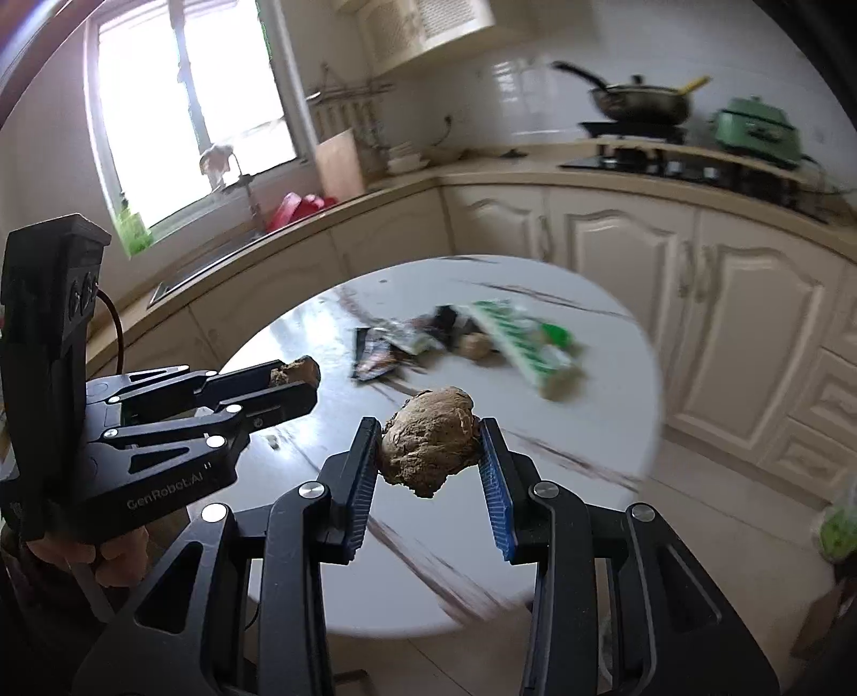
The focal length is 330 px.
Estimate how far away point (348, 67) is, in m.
1.108
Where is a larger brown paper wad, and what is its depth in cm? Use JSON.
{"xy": [430, 438], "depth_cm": 10.6}
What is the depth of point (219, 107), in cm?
96.7
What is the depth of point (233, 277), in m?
0.724
